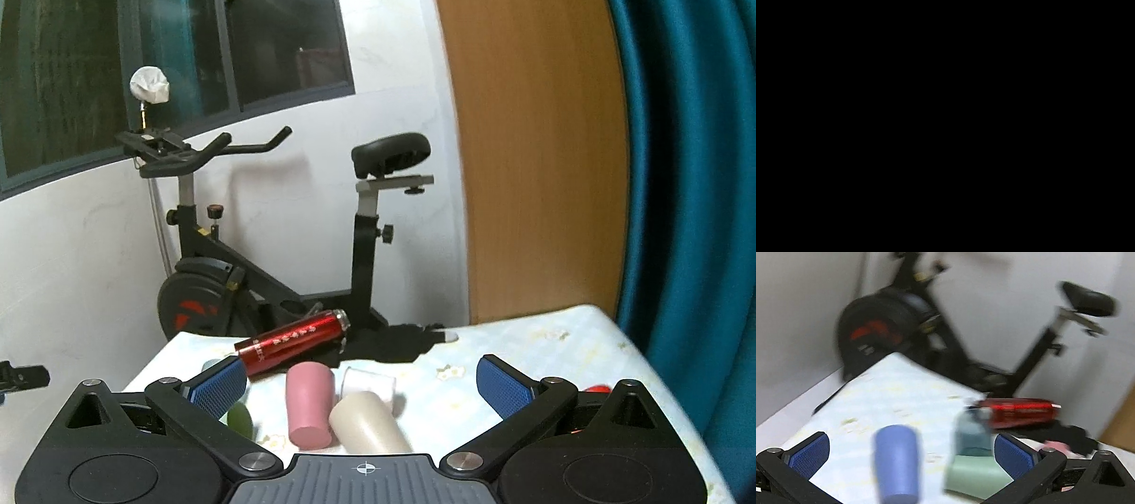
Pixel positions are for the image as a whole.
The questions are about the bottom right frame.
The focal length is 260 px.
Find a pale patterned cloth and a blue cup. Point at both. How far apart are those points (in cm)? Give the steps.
Pale patterned cloth: pixel (882, 403), depth ≈ 50.8 cm
Blue cup: pixel (898, 465), depth ≈ 32.6 cm
Offset across the image ≈ 7.7 cm
Depth offset = 50.8 − 32.6 = 18.2 cm
Distance = √(offset across the image² + depth offset²) = √(7.7² + 18.2²) = 19.8 cm
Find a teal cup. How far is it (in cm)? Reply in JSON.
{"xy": [970, 432], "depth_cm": 41.3}
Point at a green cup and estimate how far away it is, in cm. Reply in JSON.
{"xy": [973, 477], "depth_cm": 33.4}
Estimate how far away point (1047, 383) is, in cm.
117.7
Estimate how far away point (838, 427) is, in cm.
42.7
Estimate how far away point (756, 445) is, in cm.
87.4
